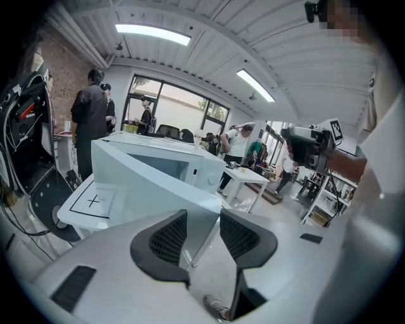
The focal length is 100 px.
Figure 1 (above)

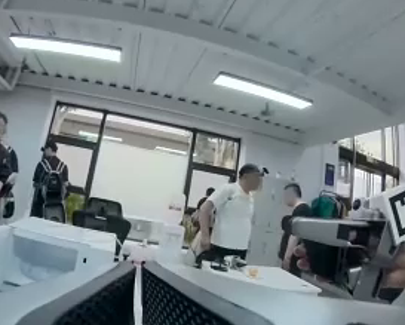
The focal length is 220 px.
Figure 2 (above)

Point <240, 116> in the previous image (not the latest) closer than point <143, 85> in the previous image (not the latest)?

nope

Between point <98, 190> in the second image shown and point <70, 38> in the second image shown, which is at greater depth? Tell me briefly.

It's point <98, 190> in the second image shown.

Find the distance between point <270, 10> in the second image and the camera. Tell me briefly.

That's 1.79 meters.

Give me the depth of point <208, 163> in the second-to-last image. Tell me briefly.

Point <208, 163> in the second-to-last image sits about 0.36 meters away.

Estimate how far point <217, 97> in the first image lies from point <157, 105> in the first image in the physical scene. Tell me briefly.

About 2.15 meters.

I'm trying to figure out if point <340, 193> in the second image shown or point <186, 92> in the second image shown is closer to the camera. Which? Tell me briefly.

Should be point <186, 92> in the second image shown.

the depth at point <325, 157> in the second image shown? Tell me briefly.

That's 4.97 meters.

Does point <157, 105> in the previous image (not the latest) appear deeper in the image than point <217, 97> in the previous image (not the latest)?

nope

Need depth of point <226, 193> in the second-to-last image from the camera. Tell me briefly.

It's roughly 2.37 meters from the lens.

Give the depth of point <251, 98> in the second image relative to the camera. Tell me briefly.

The depth is 3.55 meters.

